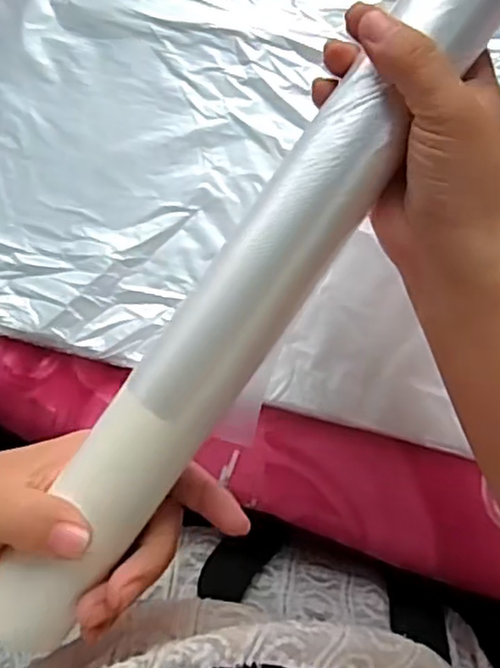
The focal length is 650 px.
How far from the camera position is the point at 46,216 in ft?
1.271

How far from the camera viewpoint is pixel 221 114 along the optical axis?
14.93 inches

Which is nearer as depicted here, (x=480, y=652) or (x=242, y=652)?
(x=242, y=652)

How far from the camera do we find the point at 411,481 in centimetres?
36.6

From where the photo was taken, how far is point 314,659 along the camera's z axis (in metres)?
0.306

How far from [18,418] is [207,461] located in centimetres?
11.2

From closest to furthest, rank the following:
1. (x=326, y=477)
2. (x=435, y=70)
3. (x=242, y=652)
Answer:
1. (x=435, y=70)
2. (x=242, y=652)
3. (x=326, y=477)

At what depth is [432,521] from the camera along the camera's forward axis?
36.5 centimetres

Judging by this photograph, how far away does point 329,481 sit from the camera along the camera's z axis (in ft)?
1.221

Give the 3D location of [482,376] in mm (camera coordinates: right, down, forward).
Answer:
(92, 16, 249)

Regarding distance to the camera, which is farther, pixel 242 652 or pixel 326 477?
pixel 326 477

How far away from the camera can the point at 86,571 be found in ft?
0.857

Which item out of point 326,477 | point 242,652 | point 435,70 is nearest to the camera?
point 435,70

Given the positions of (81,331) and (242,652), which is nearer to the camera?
(242,652)

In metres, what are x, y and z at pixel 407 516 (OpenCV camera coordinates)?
(0.089, 0.101, 0.368)

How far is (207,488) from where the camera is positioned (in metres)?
0.287

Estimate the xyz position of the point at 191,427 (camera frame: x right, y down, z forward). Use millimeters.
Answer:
(-22, 35, 262)

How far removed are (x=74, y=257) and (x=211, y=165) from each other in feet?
0.315

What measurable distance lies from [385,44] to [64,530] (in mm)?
211

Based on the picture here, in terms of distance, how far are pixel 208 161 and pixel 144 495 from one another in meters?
0.199

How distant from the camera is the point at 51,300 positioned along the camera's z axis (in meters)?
0.380

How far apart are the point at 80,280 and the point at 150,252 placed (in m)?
0.042

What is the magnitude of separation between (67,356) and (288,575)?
18.1cm
